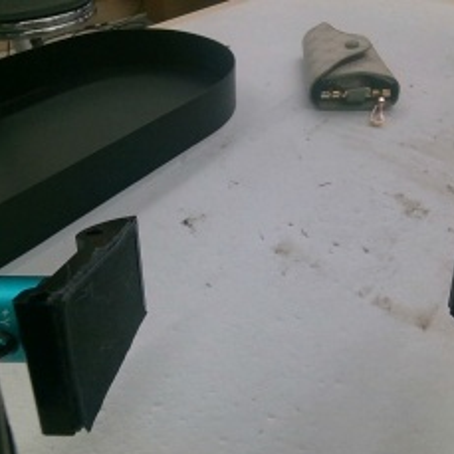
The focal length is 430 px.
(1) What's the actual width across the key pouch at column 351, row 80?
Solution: About 0.051 metres, judging by the image.
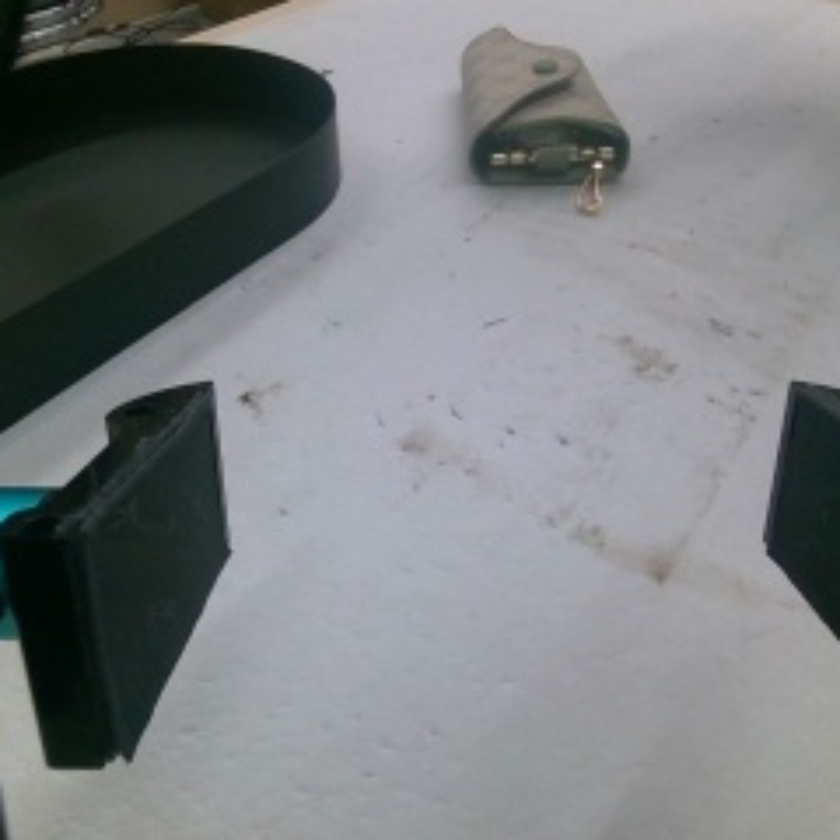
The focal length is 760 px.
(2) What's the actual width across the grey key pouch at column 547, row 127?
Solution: About 0.056 metres, judging by the image.
